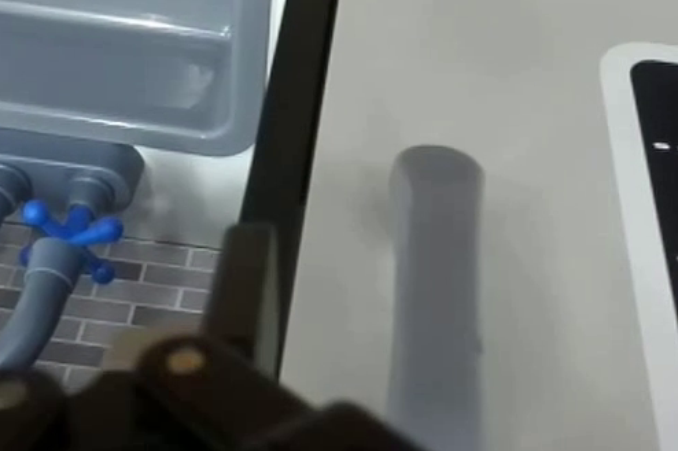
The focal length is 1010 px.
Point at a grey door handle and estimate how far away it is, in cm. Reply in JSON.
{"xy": [435, 310], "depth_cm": 17.9}
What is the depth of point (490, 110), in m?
0.262
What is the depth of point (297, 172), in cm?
23.8
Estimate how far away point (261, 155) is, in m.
0.240
